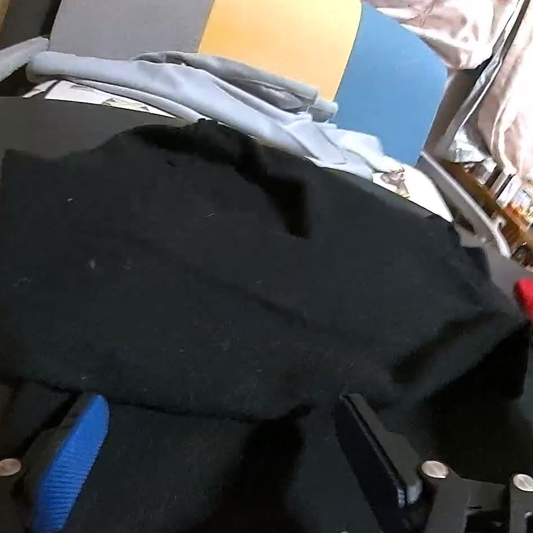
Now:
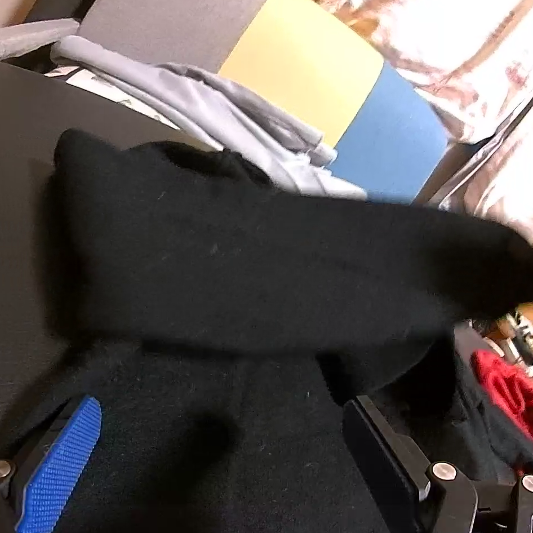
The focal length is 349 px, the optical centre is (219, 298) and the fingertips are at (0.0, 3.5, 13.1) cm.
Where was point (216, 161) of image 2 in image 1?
[188, 136]
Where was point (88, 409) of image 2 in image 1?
[96, 407]
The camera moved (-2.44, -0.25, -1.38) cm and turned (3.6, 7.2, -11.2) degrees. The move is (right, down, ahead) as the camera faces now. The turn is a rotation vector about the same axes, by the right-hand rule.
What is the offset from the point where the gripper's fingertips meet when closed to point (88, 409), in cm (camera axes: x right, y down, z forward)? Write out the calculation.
Match in image 1: (96, 407)
Lens distortion: too large to triangulate
Estimated depth ≈ 11.1 cm
Right of the camera ≈ -4.6 cm
Down from the camera ≈ 3.9 cm
Offset = (right, down, depth) - fingertips = (-4.6, 3.9, 11.1) - (0.0, 3.5, 13.1) = (-4.6, 0.4, -2.0) cm
If I closed now, would that point be between the fingertips? maybe
